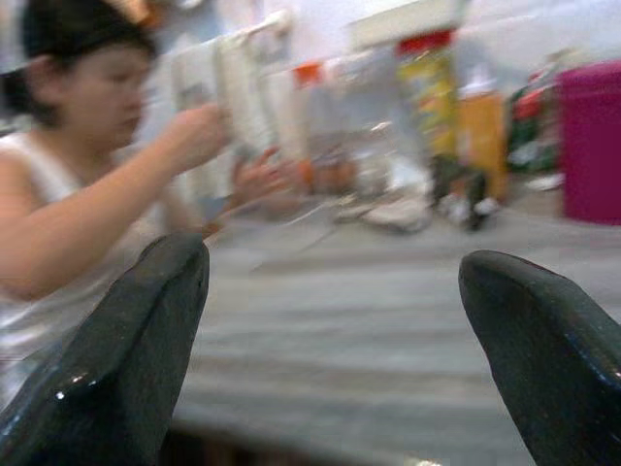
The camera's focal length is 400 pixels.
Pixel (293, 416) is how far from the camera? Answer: 10.5 inches
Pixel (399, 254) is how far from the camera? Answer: 17.3 inches
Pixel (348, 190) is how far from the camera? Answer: 27.0 inches
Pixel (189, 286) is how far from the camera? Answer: 3.3 inches
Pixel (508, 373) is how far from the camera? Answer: 3.2 inches
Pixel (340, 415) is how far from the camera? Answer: 10.2 inches
